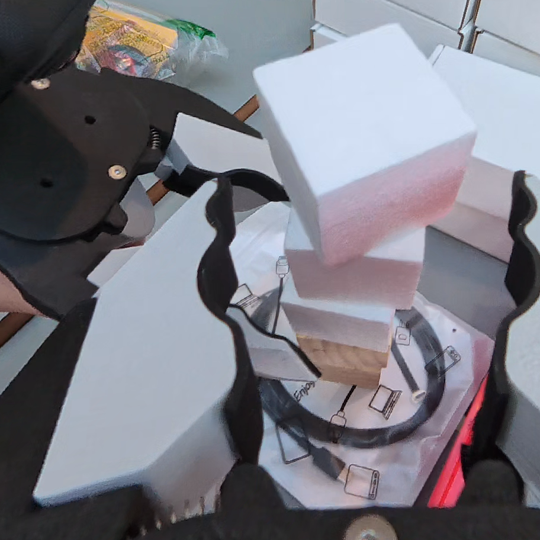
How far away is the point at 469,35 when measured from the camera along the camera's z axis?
35.8cm

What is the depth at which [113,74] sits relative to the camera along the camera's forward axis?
0.21m

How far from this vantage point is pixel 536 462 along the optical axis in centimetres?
6.5

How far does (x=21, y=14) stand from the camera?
112 millimetres

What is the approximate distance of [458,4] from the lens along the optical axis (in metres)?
0.33

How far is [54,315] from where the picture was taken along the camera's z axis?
0.18m

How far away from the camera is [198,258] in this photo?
10.4 cm

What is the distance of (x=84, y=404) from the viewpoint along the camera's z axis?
80mm
